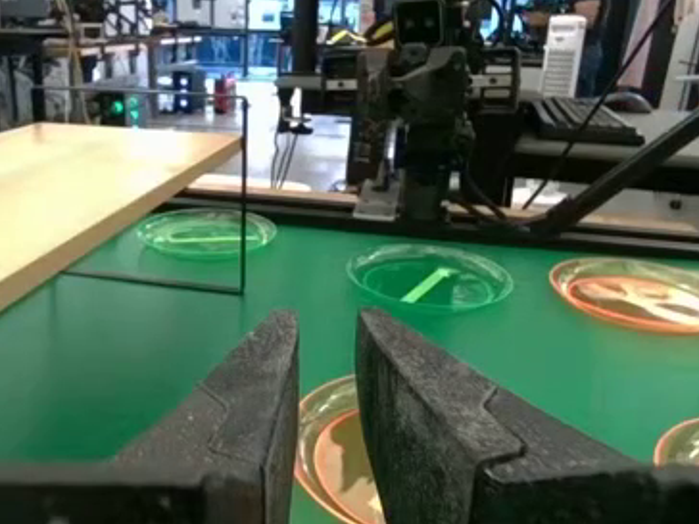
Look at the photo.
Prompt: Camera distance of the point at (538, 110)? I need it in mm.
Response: approximately 1172 mm

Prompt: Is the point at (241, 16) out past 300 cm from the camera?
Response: yes

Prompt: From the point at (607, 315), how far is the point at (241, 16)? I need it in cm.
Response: approximately 429.6 cm

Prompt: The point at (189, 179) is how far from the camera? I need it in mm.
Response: approximately 416 mm

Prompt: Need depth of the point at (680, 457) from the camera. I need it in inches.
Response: approximately 15.9 in

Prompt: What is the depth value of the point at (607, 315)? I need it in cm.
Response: approximately 58.8 cm

